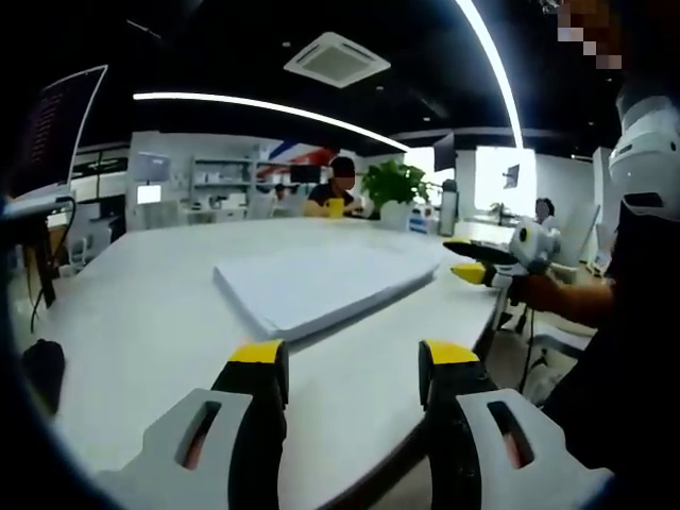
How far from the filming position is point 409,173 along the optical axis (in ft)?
2.917

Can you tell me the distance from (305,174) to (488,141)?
4.493 metres

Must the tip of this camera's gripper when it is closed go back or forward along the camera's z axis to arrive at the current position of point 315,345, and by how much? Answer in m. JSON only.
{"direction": "forward", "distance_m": 0.051}

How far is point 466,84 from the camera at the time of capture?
245.4cm

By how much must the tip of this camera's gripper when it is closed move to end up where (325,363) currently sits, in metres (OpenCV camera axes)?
(-0.016, 0.036, 0.029)

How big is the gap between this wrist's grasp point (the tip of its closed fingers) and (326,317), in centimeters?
7.2

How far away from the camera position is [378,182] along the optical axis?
3.076 feet

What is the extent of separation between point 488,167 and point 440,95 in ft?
8.278

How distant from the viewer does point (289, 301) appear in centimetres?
21.4

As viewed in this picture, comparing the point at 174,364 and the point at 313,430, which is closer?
the point at 313,430

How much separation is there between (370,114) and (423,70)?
1.948 m

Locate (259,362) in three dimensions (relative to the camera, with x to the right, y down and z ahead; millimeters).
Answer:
(-39, 49, 82)

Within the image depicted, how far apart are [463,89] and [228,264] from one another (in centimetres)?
405.1

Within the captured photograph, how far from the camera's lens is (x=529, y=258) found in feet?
0.835

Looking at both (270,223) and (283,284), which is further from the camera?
(270,223)

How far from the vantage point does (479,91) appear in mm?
2571

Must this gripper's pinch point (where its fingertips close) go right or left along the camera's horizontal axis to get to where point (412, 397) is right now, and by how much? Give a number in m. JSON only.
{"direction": "right", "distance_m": 0.043}

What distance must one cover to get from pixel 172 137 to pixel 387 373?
5.691 m

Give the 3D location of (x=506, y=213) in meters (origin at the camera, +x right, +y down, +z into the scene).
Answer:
(2.548, -0.583, 2.999)

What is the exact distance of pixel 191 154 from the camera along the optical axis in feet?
12.408

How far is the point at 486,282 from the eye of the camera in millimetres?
275

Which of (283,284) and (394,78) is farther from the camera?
(394,78)

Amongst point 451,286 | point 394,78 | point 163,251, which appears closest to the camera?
point 451,286

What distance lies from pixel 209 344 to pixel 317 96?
13.963ft

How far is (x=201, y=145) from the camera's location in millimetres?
3880

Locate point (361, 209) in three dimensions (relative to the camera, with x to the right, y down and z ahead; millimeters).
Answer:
(74, -250, 1431)

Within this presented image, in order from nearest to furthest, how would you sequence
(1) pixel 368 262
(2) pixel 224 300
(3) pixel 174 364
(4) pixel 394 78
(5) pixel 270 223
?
(3) pixel 174 364 → (2) pixel 224 300 → (1) pixel 368 262 → (5) pixel 270 223 → (4) pixel 394 78
